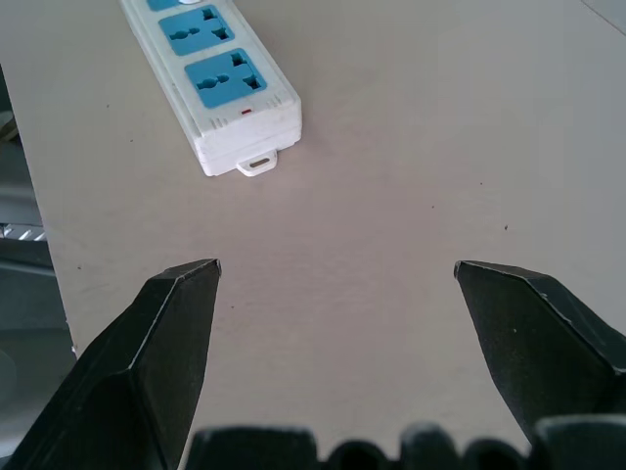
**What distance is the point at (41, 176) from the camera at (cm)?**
21.2 centimeters

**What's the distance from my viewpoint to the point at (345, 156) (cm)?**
22.7 centimeters

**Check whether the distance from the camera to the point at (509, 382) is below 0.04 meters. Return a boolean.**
False

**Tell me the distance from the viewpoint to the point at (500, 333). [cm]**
8.3 centimeters

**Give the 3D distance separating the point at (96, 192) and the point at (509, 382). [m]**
0.211 meters

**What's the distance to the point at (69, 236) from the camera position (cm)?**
19.8 centimeters

